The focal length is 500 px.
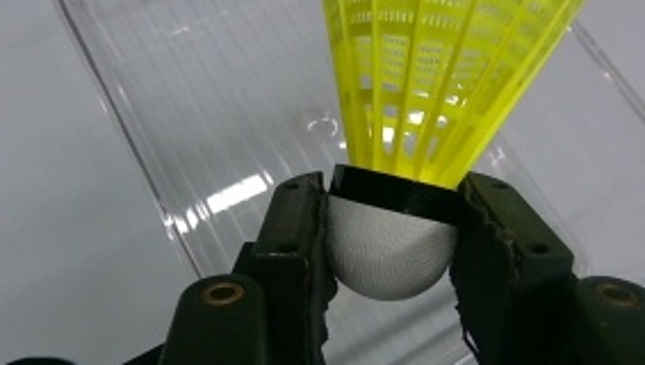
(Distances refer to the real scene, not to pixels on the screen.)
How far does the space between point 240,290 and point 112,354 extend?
152 millimetres

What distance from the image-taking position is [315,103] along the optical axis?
24.3 cm

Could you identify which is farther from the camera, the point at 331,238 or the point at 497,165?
the point at 497,165

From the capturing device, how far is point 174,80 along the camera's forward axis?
0.793 ft

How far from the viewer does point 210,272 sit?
21.1 centimetres

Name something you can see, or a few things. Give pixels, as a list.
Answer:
- yellow shuttlecock [452, 51]
- clear plastic tray [203, 96]

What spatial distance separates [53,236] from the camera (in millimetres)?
212

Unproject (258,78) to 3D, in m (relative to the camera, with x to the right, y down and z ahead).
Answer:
(-0.031, -0.051, 0.245)

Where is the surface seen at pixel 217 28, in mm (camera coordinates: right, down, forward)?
(-52, -77, 254)

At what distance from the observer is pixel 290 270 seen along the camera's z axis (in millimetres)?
76

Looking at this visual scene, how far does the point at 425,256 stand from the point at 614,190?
7.78 inches

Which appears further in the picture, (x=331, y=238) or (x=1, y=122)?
(x=1, y=122)

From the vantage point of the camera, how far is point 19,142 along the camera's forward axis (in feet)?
0.738

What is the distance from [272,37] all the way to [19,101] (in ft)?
0.396

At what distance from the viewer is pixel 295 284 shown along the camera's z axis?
0.076m

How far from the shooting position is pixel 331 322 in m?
0.207

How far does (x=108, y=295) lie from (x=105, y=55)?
0.115 m
